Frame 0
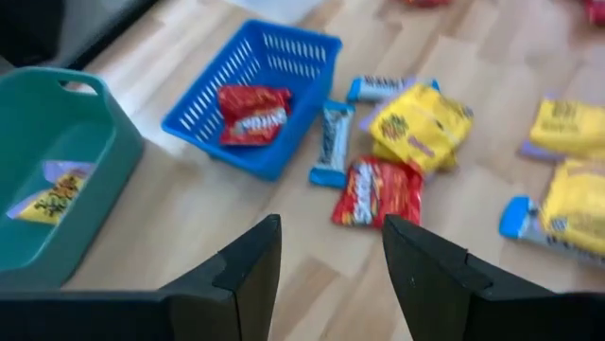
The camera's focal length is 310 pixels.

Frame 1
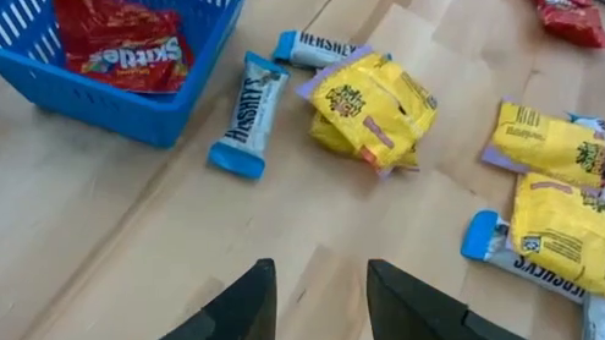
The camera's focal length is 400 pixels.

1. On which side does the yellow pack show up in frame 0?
right
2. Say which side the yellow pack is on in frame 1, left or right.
right
